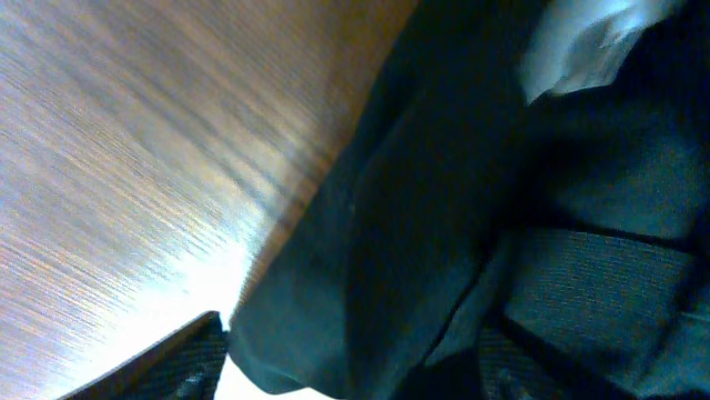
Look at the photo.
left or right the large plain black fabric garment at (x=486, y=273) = right
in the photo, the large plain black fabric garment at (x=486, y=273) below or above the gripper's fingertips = above
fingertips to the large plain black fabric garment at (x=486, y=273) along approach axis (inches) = 0.6
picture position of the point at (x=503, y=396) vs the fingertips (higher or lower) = lower
